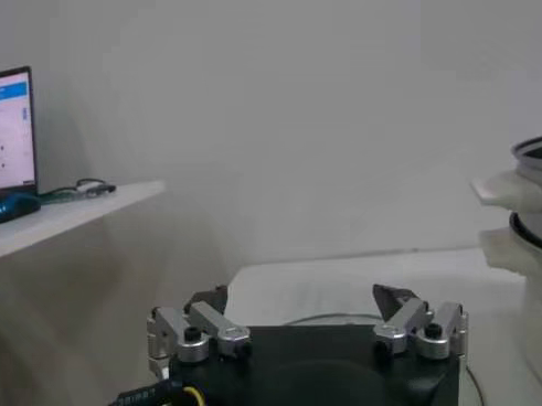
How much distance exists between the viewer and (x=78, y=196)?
1.931ft

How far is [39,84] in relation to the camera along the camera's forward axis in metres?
0.797

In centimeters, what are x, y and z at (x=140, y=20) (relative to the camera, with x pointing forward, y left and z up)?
(71.4, 25.4, 35.6)

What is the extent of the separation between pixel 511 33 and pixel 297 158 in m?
0.409

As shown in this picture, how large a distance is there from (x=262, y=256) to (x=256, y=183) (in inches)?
6.14

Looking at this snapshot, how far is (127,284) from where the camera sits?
0.864 m

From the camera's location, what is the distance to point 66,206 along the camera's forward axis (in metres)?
0.523

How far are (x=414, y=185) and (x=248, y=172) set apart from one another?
12.57 inches

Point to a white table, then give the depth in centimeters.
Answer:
[346,281], 61.2 centimeters

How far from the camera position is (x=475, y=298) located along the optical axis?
49.3 cm

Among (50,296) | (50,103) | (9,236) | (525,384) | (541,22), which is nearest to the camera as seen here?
(525,384)

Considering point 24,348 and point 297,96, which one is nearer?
point 297,96

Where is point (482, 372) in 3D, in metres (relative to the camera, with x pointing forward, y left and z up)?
(0.361, -0.218, -0.174)

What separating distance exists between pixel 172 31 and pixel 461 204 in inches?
25.06

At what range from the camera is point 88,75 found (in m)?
0.766

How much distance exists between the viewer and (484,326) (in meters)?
0.433

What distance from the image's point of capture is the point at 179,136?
74.9cm

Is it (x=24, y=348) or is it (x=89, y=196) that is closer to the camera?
(x=89, y=196)
